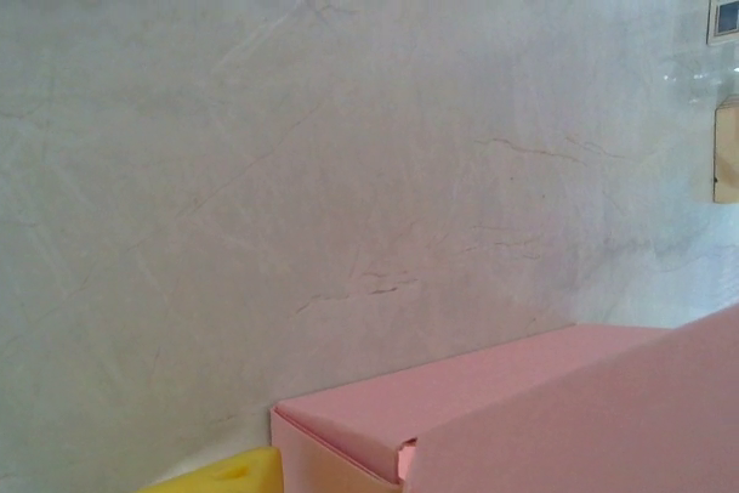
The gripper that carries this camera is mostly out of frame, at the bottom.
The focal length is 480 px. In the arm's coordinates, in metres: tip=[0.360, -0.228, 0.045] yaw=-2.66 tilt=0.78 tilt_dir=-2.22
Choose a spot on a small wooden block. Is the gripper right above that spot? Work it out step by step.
Small wooden block: at (723, 181)
Where the gripper would land: (322, 459)
Error right in the image ~ 0.317 m
Error up in the image ~ 0.070 m
Image right, in the arm's axes = (cos(yaw), sin(yaw)) = (cos(-2.66), sin(-2.66)) = (-0.886, -0.463)
Image up, in the arm's axes = (-sin(yaw), cos(yaw)) = (0.463, -0.886)
Move = error right * image right + error up * image up = 0.317 * (-0.886, -0.463) + 0.070 * (0.463, -0.886) = (-0.248, -0.209) m
Target = tip + move = (0.360, -0.228) + (-0.248, -0.209) = (0.112, -0.437) m
Length of the move = sqrt((-0.248)**2 + (-0.209)**2) = 0.324 m
Lined up (within 0.02 m)? 0.324 >= 0.02, so no
